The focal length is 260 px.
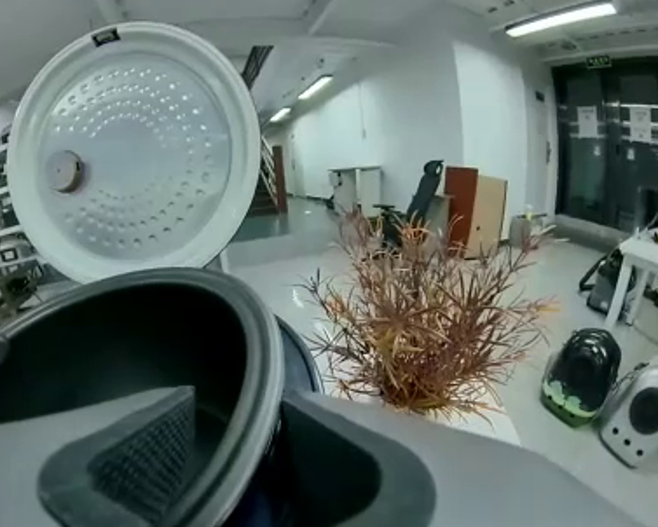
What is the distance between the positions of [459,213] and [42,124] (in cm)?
331.0

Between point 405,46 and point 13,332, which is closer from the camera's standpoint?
point 13,332

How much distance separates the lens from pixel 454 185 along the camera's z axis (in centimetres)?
290.8

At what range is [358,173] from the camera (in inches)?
156.60

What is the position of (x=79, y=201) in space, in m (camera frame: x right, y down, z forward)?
(-0.238, -0.064, 0.176)

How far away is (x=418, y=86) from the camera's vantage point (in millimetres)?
2974

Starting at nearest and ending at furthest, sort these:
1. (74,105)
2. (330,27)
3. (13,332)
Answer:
1. (13,332)
2. (74,105)
3. (330,27)

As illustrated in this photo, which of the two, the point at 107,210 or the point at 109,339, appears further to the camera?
the point at 107,210

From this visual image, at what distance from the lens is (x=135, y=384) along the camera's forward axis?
0.129 meters

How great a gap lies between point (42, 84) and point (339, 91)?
498.4cm

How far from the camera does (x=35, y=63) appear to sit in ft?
3.873

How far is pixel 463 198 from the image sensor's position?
2852 mm

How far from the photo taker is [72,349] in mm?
114

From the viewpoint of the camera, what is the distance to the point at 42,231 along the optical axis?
15.9 centimetres

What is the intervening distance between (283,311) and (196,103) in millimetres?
2012

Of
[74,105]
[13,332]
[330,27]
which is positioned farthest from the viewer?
[330,27]

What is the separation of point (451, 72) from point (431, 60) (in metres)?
0.310

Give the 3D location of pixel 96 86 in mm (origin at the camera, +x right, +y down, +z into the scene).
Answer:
(-206, -177, 155)

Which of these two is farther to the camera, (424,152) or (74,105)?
(424,152)

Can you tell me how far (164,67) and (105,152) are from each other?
0.101 metres

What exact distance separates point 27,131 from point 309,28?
3389 millimetres

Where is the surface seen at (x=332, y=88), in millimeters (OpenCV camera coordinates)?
(230, -3129, 4340)

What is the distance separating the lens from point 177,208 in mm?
216
